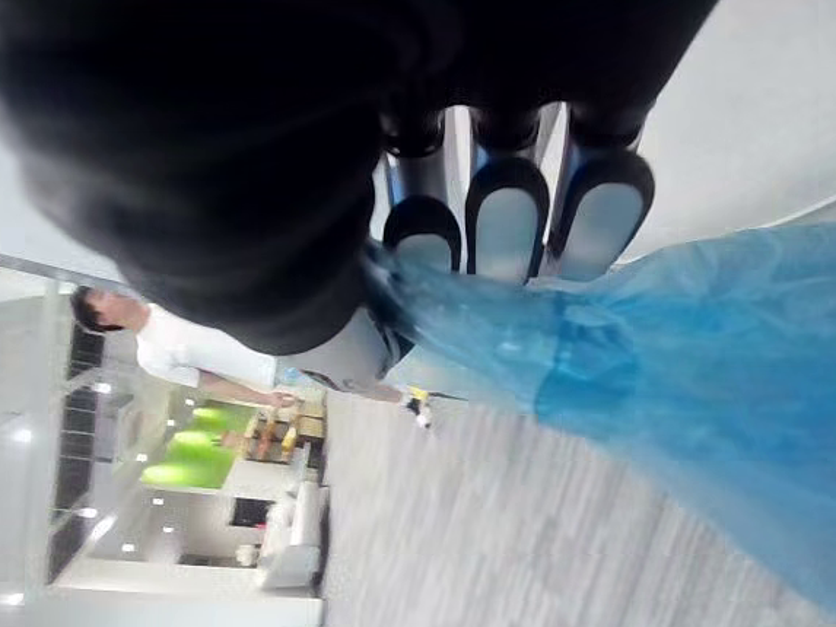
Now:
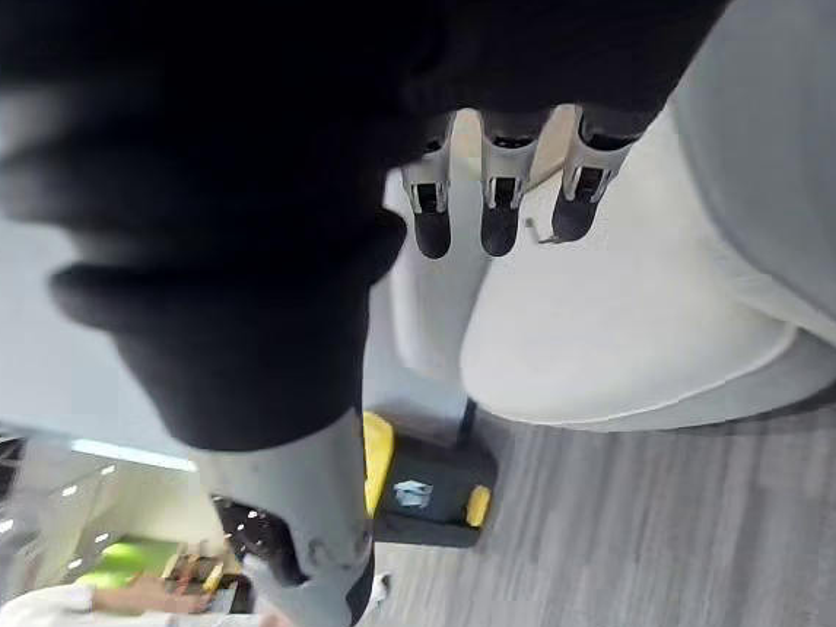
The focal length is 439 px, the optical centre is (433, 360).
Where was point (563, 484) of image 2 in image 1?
hidden
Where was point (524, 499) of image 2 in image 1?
hidden
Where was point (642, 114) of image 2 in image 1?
on the gripper
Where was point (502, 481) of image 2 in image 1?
hidden
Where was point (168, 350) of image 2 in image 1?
on the gripper
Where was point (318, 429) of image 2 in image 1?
on the gripper
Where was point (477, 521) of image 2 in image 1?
hidden
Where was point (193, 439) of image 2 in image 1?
on the gripper
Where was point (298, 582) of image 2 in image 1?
on the gripper
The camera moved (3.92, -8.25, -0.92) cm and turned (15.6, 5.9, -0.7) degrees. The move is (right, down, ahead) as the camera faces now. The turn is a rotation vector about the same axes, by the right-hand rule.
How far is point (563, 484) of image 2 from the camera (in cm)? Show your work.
In image 1: hidden, so can't triangulate
Depth by eye ≈ 113.1 cm
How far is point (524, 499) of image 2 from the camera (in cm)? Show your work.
In image 1: hidden, so can't triangulate
Depth by eye ≈ 126.8 cm
